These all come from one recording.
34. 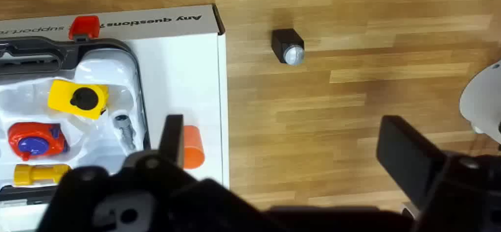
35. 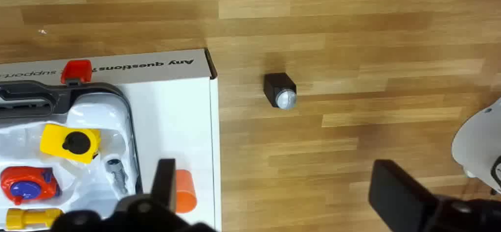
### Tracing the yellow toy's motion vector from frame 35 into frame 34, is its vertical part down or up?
Up

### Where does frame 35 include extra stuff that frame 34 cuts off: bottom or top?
Top

